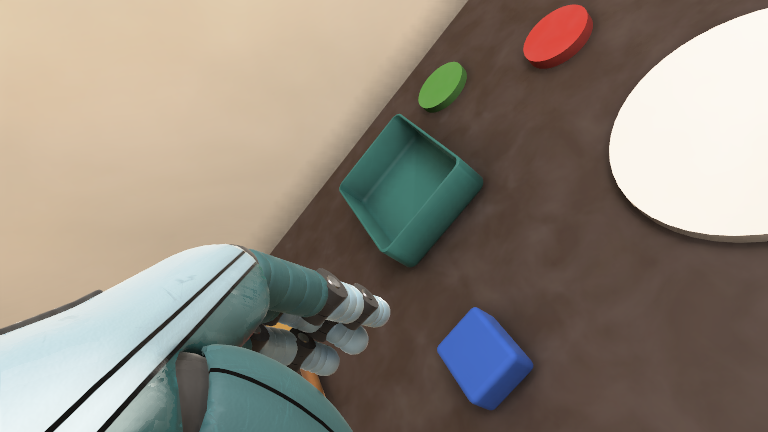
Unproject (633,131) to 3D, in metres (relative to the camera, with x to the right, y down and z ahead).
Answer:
(0.195, -0.066, 0.371)

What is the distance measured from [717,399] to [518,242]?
182 mm

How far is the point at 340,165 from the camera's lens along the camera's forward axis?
71.5 cm

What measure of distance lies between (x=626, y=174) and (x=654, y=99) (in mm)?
67

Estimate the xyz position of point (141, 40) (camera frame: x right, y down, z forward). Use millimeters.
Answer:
(-293, -212, 575)

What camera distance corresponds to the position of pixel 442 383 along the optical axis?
1.317 feet

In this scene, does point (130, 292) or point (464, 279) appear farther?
point (464, 279)

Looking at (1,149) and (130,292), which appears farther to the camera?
(1,149)

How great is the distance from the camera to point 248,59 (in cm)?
62.9

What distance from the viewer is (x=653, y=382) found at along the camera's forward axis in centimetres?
29.1

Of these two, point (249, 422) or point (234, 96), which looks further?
point (234, 96)

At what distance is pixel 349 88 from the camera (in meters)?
0.698

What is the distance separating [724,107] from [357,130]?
1.619ft

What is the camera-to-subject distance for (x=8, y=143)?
22.62 inches

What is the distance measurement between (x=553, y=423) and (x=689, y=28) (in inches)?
13.05

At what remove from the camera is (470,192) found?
0.469m

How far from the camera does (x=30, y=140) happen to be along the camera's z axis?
581 millimetres

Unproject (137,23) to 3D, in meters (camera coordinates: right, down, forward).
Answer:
(-0.293, -0.229, 0.566)

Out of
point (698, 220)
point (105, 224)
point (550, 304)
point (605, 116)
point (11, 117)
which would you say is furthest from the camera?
point (105, 224)

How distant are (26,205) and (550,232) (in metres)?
0.639

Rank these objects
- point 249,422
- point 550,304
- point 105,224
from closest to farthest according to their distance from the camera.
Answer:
point 249,422 → point 550,304 → point 105,224

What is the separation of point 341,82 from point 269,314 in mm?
582

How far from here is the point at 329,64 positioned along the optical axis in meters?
0.671
